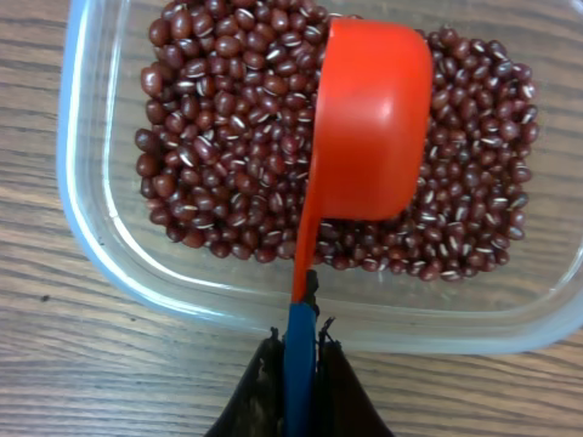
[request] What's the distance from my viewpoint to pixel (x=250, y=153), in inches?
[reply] 5.1
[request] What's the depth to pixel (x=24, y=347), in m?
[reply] 0.178
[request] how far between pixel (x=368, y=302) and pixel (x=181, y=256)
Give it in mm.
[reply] 86
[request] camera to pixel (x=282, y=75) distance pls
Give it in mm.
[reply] 127
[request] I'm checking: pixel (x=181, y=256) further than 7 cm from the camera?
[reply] Yep.
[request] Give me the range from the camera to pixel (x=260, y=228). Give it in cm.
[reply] 13.4
